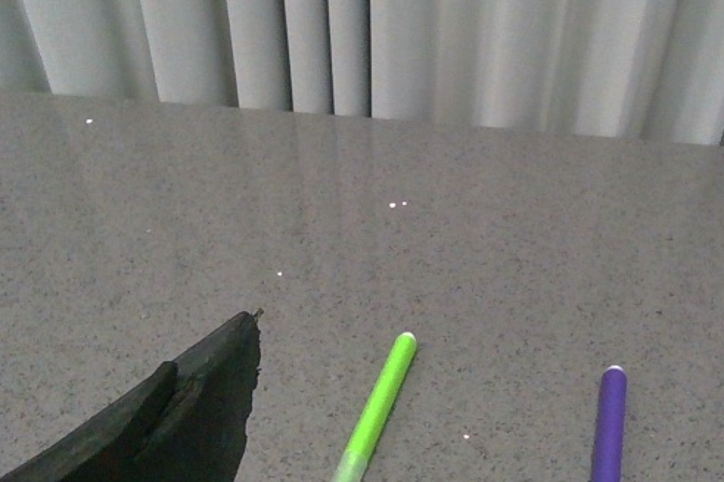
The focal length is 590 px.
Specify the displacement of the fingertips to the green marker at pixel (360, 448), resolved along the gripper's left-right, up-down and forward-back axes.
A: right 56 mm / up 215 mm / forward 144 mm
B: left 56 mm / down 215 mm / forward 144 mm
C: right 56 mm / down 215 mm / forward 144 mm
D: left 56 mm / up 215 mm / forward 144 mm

B

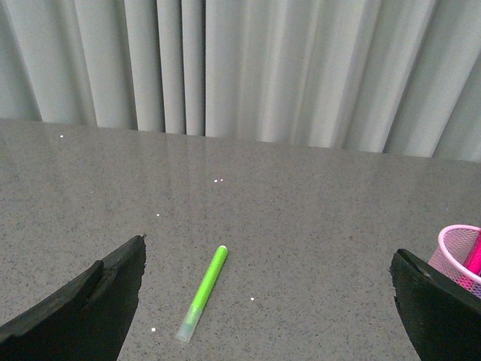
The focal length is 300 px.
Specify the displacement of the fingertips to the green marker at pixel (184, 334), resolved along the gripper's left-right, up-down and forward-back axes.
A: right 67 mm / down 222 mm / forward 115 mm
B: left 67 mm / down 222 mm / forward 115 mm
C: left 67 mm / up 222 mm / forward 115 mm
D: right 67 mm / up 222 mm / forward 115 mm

B

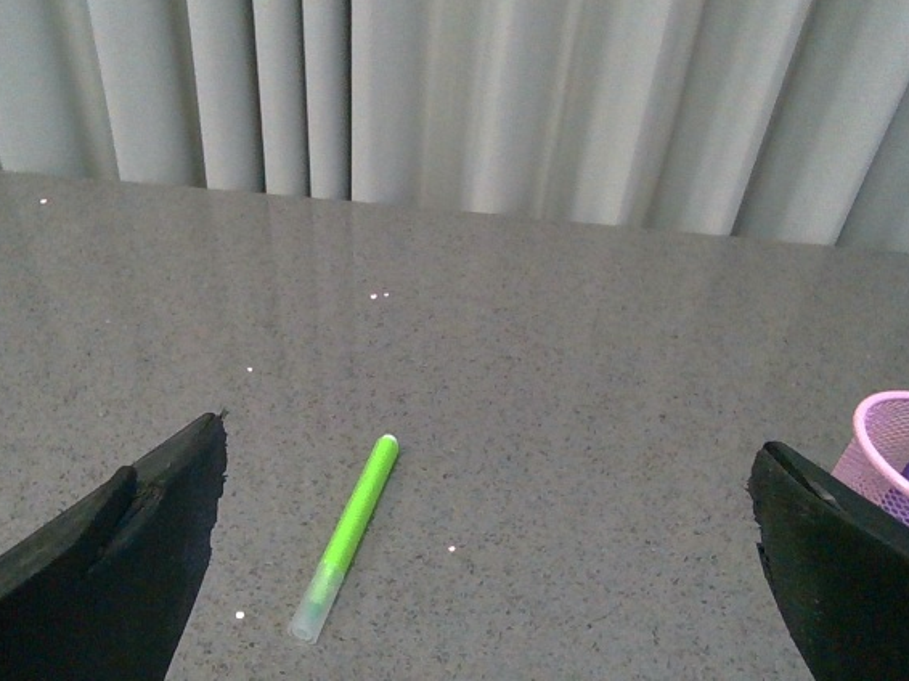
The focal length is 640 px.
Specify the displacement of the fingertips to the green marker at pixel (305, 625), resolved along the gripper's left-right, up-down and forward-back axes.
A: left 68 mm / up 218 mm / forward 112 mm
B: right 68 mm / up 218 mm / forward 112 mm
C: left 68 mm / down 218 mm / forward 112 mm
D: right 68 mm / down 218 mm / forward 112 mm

C

